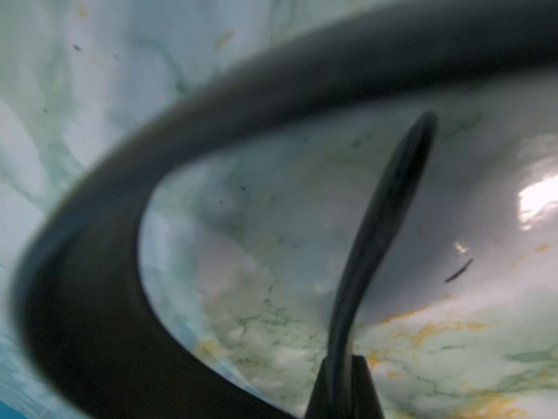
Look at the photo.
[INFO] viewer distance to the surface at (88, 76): 0.10 m
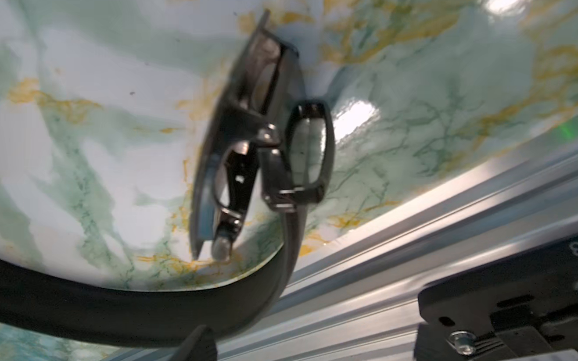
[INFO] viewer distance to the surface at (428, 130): 0.10 m
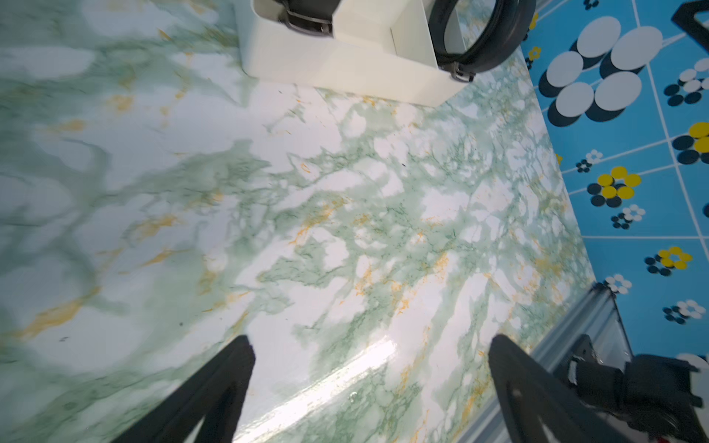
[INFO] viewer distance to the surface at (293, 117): 0.27 m
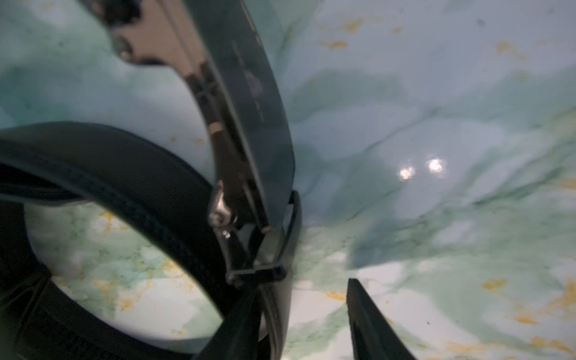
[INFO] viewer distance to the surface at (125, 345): 0.17 m
